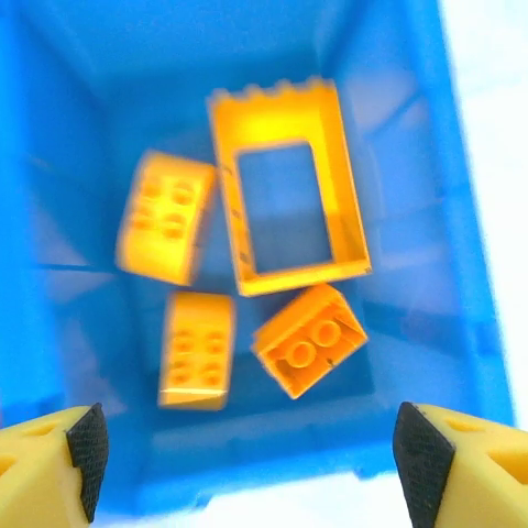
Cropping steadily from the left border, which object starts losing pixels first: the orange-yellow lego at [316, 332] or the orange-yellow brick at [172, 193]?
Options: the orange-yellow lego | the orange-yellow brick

the orange-yellow brick

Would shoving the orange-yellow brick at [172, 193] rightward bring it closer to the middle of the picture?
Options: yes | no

yes

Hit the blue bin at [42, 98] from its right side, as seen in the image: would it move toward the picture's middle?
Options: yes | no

no

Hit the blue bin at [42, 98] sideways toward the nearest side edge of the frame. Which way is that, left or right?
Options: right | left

left

